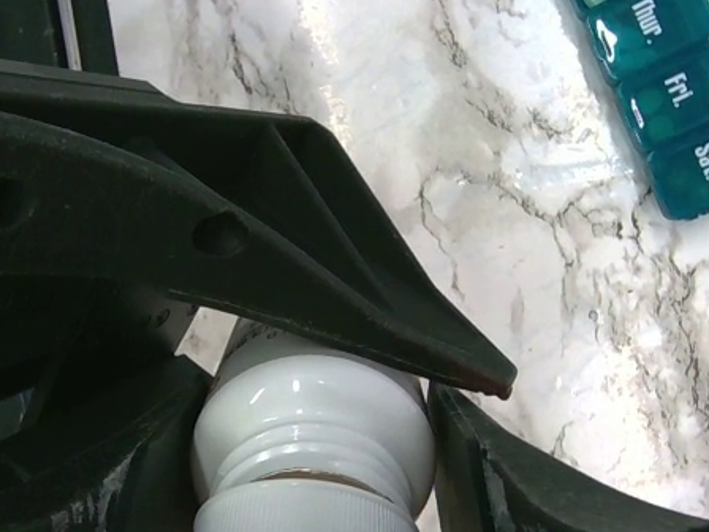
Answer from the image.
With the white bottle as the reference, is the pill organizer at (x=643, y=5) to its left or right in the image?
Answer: Right
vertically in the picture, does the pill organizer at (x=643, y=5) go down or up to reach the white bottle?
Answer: Down
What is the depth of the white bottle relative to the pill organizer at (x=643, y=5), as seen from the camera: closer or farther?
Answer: Closer
